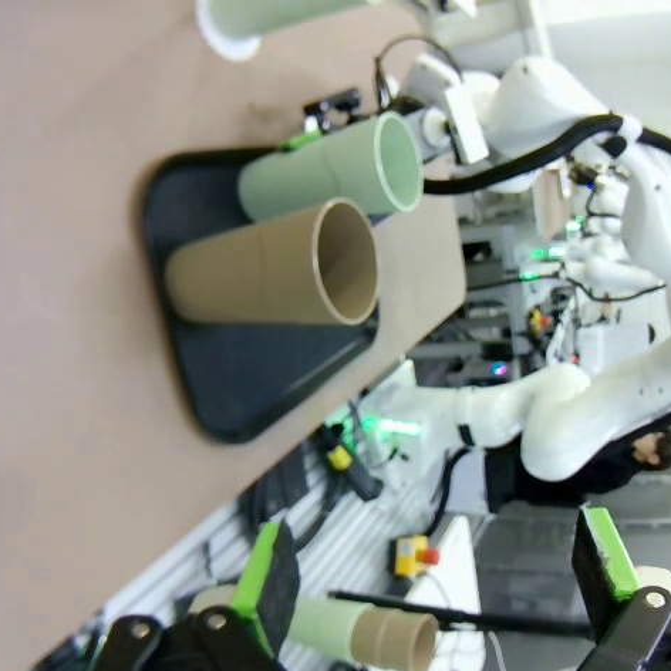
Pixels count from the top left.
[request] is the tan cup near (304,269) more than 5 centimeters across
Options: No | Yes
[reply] Yes
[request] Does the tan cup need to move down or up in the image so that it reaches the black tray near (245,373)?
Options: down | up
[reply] down
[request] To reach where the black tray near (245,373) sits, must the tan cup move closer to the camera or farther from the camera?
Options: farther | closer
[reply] farther
